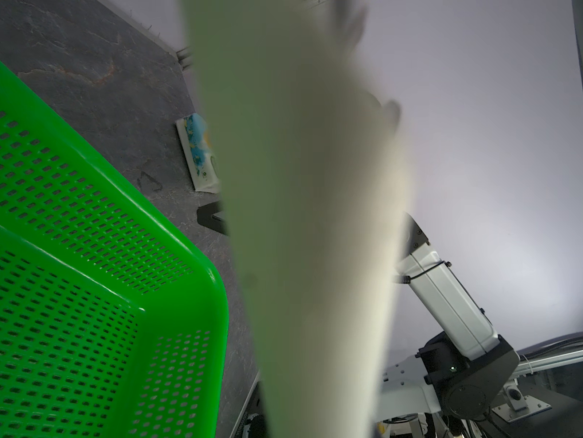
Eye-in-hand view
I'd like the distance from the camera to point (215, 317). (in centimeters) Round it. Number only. 34
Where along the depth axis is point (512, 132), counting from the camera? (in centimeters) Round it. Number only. 57
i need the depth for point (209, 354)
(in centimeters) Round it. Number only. 31
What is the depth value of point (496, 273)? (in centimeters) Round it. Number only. 62
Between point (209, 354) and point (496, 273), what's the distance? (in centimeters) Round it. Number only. 73
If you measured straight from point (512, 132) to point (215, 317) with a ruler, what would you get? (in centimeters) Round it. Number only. 77
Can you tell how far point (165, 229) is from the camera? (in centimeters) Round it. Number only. 29
